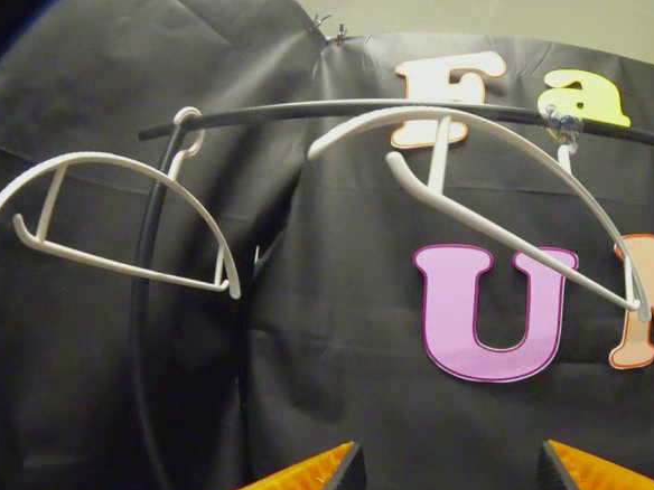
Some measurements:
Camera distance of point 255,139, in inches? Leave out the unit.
27
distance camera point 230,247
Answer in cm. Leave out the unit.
62
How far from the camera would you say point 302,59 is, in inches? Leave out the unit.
31
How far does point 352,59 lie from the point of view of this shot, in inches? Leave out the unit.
33
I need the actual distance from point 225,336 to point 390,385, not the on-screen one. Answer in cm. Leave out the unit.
33
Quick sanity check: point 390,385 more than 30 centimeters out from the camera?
yes
